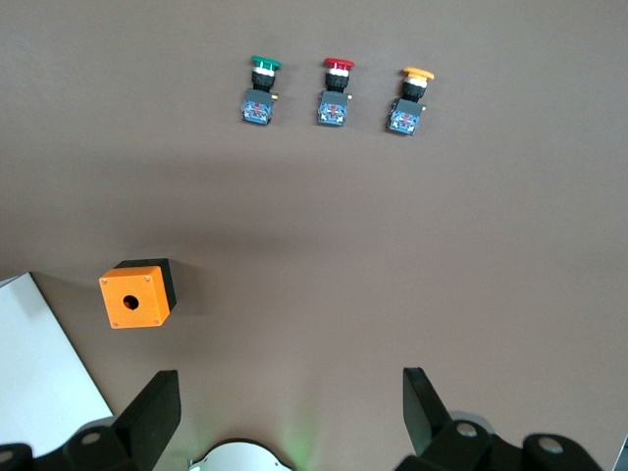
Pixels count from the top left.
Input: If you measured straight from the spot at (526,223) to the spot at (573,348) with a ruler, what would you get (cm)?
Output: 24.3
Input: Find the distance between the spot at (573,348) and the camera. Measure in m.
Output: 0.617
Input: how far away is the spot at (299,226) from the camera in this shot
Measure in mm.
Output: 550
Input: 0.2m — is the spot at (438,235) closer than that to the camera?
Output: no
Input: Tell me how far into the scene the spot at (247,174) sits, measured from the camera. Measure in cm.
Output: 52.6
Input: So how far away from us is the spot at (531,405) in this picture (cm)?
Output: 65.1
